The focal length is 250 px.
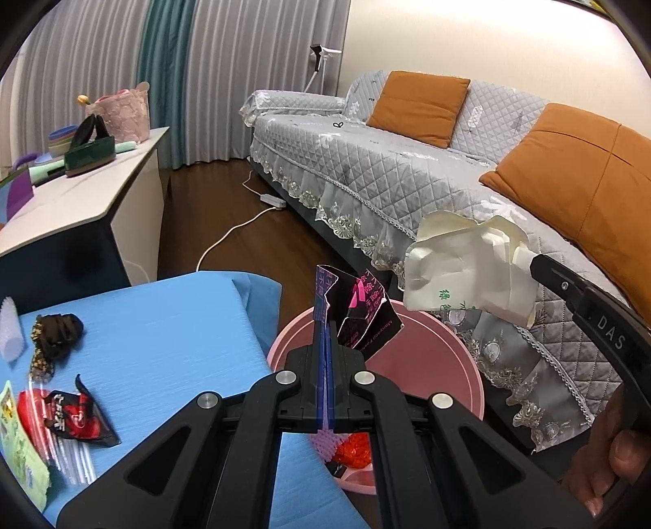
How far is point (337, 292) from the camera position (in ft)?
0.484

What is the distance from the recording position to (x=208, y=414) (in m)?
0.058

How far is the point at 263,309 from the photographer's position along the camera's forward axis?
0.348 meters

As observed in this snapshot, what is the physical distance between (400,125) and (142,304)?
1231 millimetres

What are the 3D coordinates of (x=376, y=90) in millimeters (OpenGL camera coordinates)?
(321, 1105, -1277)

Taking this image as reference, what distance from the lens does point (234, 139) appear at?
1.778m

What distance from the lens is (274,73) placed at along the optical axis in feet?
5.192

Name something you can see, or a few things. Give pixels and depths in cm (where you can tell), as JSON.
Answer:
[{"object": "blue table", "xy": [155, 346], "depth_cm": 18.7}, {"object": "grey sofa", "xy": [387, 175], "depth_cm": 53.2}, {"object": "white sideboard", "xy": [81, 204]}, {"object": "white foam sleeve", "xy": [10, 330]}, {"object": "green packet", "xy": [20, 448]}, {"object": "pink bin", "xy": [440, 358], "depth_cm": 30.2}]

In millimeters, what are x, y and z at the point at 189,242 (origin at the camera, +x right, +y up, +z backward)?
(-522, 87, -855)

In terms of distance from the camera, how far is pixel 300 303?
0.695m

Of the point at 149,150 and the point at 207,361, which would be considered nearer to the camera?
the point at 207,361

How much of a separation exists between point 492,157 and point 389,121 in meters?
0.548

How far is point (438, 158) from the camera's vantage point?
2.040ft

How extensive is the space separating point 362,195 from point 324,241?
371 millimetres

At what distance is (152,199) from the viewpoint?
0.496 meters

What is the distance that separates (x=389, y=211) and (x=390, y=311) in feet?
1.484

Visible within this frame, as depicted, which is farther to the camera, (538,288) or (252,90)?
(252,90)
